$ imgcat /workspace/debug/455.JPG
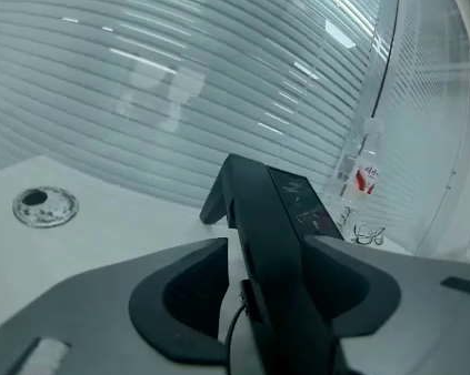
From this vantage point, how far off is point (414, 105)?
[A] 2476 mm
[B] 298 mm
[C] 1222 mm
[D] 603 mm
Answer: B
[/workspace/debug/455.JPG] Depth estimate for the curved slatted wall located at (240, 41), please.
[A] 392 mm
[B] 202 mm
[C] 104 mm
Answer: B
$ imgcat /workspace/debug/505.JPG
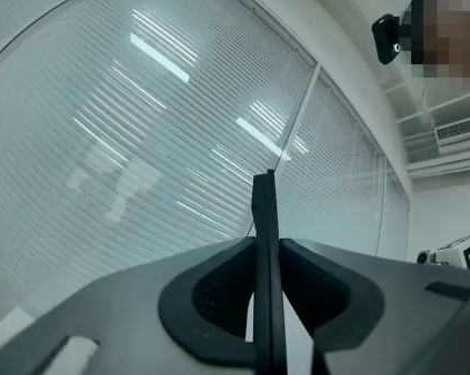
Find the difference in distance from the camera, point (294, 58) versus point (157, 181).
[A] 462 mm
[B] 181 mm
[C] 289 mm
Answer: C
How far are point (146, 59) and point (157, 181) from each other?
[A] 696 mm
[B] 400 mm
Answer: B
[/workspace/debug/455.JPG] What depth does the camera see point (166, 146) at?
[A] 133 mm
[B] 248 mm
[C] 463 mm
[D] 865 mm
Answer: B
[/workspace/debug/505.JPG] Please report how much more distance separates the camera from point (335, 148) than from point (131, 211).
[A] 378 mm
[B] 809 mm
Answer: A
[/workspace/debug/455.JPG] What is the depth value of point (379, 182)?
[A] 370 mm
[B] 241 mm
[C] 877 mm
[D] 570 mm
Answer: A
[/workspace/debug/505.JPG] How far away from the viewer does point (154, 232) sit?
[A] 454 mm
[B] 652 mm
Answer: A
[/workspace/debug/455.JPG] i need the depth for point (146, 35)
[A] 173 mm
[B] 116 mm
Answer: A
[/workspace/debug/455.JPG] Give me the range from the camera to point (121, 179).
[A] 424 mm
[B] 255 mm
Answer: B
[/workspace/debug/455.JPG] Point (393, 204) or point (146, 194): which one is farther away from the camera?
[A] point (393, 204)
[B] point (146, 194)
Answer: A
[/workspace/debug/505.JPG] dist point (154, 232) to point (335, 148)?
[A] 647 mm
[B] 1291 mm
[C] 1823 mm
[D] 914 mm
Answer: D
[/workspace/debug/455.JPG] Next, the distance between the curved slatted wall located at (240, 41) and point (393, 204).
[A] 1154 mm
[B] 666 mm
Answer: B
